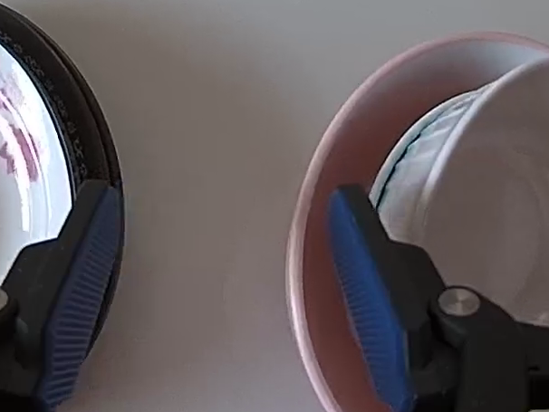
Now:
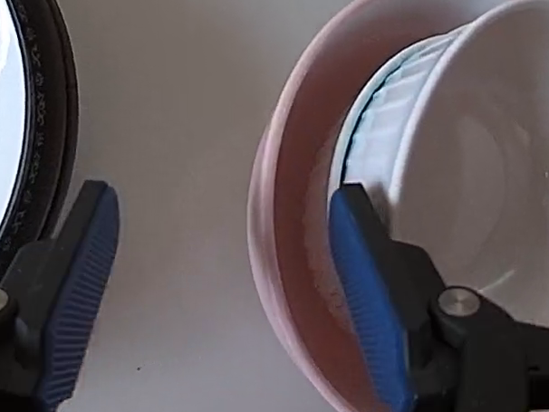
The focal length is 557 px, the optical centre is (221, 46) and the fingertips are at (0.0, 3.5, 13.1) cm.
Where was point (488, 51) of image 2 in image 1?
[513, 105]
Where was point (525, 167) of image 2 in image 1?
out of view
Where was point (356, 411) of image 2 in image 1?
out of view
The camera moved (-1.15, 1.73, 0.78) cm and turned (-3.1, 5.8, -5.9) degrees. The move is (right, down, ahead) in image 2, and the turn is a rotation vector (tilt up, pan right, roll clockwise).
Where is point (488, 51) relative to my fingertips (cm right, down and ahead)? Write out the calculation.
Match in image 1: (513, 105)
Lens distortion: significant, but it mostly cancels in the depth
Without the rotation = (513, 105) rotated by (3.1, -5.8, 5.9) degrees = (438, 98)
Shift in x = 438 - 488 = -50 px
Pixels from centre = 438 - 221 = 217 px
Depth = (focal length * move right - pixels from centre * move ahead) / shift = (557 * (-1.15) - 217 * 0.78) / (-50) = (-640.55 - 169.26) / (-50) = -809.81 / (-50) = 16.2 cm
Right of the camera ~ 8.5 cm
Down from the camera ~ 0.1 cm
From the fingertips = (right, down, depth) - fingertips = (8.5, 0.1, 16.2) - (0.0, 3.5, 13.1) = (8.5, -3.4, 3.1) cm
Between the fingers? no
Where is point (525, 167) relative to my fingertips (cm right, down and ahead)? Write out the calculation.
Match in image 1: out of view, so can't triangulate
Depth ~ 17.6 cm
Right of the camera ~ 11.0 cm
Down from the camera ~ 4.4 cm
From the fingertips = (right, down, depth) - fingertips = (11.0, 4.4, 17.6) - (0.0, 3.5, 13.1) = (11.0, 0.9, 4.5) cm
Between the fingers? no
